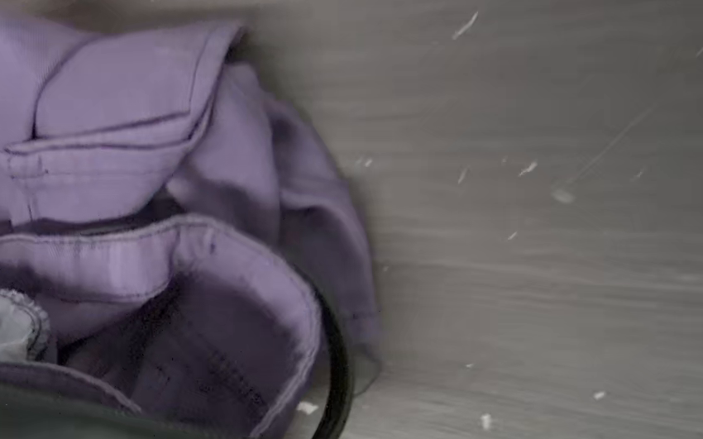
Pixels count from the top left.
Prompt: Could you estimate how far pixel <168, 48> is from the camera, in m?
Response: approximately 0.280 m

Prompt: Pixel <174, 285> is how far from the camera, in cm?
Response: approximately 27.1 cm

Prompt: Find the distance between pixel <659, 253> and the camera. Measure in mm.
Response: approximately 279 mm

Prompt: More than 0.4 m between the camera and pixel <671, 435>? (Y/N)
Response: N

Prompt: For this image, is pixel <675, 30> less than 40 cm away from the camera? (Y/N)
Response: Y

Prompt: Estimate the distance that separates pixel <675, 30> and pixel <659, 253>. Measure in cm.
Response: approximately 8.5 cm

